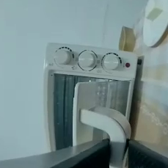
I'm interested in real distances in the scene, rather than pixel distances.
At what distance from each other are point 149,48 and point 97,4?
566 mm

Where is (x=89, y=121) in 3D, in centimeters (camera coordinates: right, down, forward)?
(0.4, 3.6, 10.4)

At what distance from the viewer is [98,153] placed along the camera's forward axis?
85 millimetres

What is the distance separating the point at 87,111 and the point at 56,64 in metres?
0.229

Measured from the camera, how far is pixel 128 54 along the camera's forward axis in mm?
271

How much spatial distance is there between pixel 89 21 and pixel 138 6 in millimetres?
333

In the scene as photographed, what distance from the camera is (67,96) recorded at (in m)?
0.385

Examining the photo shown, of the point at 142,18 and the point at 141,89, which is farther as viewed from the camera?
the point at 142,18

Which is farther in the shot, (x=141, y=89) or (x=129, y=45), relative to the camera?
(x=129, y=45)

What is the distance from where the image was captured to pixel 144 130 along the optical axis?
22.4cm

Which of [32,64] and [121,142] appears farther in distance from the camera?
[32,64]

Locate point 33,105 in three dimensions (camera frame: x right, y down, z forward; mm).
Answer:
(-346, 140, 760)

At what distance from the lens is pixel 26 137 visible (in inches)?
31.66

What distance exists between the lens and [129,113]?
0.301 metres

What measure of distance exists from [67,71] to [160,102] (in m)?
0.241

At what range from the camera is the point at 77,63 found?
0.296 m

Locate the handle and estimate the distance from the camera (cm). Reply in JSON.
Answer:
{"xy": [105, 121], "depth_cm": 9.8}

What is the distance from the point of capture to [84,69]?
0.295 meters
